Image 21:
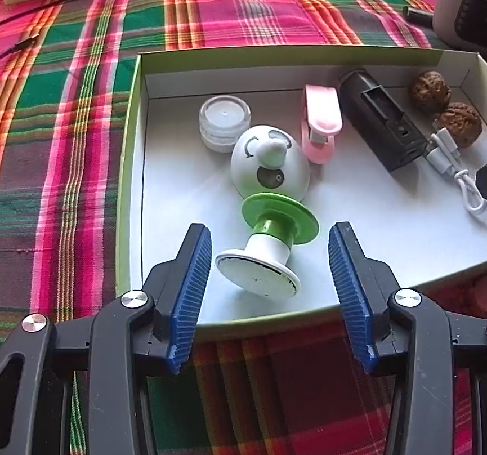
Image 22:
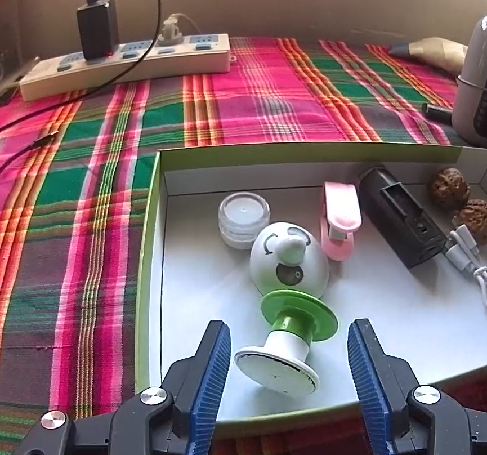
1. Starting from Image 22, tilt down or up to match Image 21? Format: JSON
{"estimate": "down"}
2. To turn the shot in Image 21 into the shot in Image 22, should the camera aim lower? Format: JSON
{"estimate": "no"}
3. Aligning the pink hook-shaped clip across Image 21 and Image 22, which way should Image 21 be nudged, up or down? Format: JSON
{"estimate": "down"}
